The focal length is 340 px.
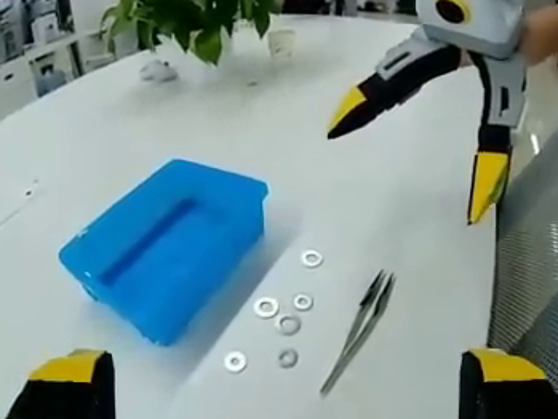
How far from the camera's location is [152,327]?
0.214 meters

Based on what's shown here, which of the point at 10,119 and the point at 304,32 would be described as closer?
the point at 10,119

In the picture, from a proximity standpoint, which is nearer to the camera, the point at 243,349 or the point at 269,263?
the point at 243,349

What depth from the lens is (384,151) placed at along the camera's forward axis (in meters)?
0.450

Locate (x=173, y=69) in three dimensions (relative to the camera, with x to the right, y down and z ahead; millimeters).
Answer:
(-259, -341, 751)

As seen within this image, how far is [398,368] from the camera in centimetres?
21.5

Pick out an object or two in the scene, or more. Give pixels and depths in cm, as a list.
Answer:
- tweezers (358, 328): 24.5 cm
- washers (266, 309): 26.5 cm
- container (195, 280): 24.6 cm

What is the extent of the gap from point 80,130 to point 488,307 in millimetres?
711

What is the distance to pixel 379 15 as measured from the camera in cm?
517.1

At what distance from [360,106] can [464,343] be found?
212 mm

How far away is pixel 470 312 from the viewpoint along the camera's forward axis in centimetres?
24.4

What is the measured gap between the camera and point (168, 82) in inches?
29.46

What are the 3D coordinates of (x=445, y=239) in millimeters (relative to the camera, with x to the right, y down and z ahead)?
(168, 30, 313)

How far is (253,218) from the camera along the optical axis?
30.3cm

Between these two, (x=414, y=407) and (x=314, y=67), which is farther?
(x=314, y=67)

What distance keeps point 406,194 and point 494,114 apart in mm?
183

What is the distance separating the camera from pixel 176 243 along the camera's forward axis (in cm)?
32.4

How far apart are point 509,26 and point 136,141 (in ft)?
1.719
